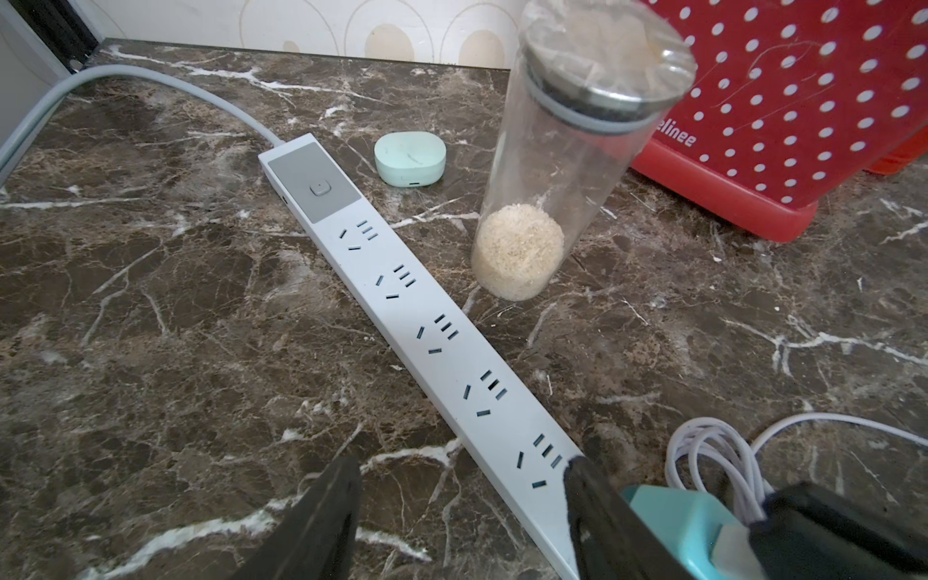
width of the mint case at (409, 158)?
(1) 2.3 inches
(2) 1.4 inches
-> 1
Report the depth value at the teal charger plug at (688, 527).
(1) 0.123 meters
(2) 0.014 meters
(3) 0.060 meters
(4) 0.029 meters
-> 1
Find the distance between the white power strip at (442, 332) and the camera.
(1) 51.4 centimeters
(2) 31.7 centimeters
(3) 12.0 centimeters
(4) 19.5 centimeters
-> 4
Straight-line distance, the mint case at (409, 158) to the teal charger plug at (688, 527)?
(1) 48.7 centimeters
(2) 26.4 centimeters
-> 2
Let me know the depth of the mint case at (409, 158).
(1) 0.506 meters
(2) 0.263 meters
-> 2
